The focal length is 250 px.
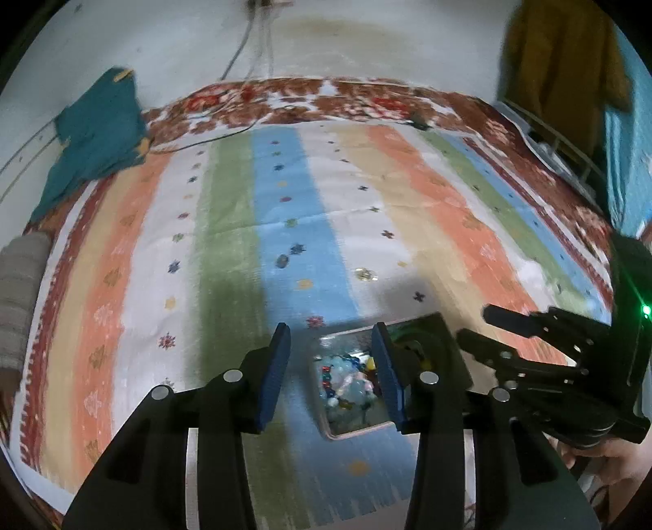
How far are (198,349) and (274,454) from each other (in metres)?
0.14

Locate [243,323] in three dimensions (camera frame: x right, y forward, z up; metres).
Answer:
(-0.101, 0.276, -0.064)

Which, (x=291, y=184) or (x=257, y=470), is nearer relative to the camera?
(x=257, y=470)

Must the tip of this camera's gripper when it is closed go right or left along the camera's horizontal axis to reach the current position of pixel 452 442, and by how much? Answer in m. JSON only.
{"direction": "right", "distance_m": 0.032}

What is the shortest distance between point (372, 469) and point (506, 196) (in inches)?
26.82

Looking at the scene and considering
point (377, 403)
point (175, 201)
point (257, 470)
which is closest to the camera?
point (257, 470)

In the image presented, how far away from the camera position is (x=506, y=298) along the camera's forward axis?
0.33m

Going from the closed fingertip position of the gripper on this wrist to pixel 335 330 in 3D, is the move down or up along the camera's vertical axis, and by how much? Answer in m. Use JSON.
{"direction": "down", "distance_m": 0.037}

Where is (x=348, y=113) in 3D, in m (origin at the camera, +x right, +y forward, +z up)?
(0.059, 0.696, 0.499)

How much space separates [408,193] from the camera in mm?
456

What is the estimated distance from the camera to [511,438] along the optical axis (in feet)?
0.15

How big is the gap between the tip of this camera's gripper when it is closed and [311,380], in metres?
0.14

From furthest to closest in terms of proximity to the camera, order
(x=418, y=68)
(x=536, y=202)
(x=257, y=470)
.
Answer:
1. (x=418, y=68)
2. (x=536, y=202)
3. (x=257, y=470)

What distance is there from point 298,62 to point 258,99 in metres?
0.23

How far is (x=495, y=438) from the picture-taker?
4.7 centimetres

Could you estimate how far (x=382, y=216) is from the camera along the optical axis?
0.41m

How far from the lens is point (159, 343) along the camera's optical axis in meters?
0.24

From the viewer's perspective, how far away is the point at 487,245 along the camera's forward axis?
15.63 inches

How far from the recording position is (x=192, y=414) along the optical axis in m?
0.06

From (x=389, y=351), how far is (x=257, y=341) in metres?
0.20

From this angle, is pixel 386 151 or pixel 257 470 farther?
pixel 386 151

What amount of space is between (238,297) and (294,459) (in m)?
0.20

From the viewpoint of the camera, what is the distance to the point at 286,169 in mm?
476

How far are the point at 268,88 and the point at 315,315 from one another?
33.61 inches

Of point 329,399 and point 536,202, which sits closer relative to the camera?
point 329,399

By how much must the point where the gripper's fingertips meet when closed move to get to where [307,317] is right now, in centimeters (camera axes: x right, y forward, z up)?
(-2.7, 16.3, -2.3)

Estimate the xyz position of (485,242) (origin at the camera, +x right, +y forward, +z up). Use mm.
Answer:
(288, 400, 49)
